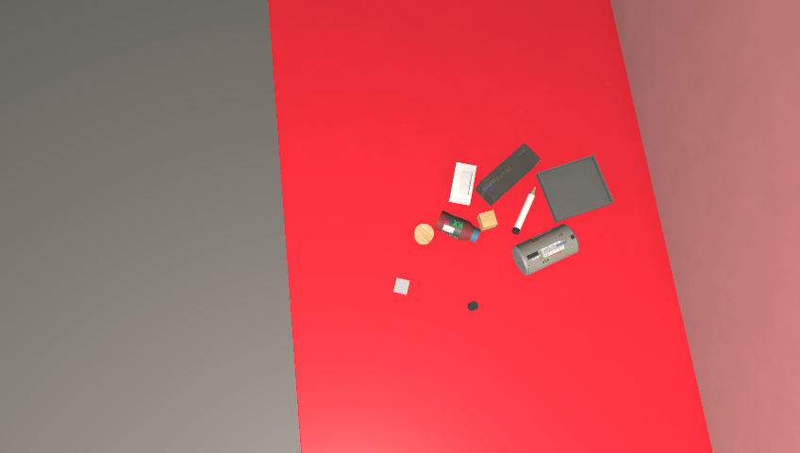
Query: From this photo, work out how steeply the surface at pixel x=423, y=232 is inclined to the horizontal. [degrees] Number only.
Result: 0
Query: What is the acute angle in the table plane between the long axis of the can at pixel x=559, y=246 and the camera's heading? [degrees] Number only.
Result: 65
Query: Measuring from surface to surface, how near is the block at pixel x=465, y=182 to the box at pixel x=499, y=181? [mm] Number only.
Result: 7
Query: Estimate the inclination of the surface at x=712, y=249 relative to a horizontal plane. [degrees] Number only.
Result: 90
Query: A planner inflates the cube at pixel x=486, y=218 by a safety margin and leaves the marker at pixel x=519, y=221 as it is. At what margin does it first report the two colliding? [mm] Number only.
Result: 35
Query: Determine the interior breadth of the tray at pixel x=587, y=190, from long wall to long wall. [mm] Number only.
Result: 108
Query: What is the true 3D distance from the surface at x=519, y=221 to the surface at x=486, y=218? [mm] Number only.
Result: 75
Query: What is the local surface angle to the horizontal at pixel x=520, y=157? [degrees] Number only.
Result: 0
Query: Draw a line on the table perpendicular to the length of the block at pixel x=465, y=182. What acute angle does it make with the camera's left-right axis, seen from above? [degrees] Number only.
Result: 11
